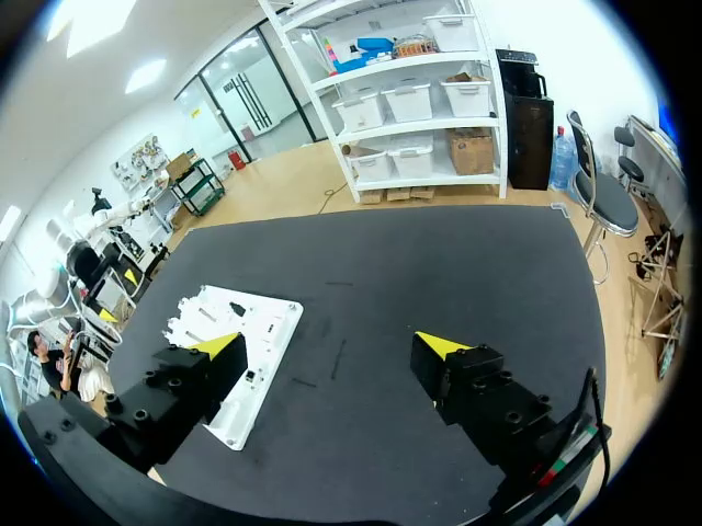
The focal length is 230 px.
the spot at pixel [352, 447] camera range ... 19cm
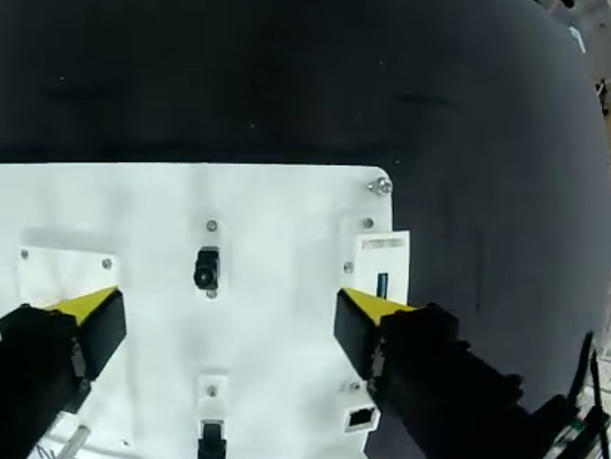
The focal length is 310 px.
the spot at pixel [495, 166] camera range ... 19cm
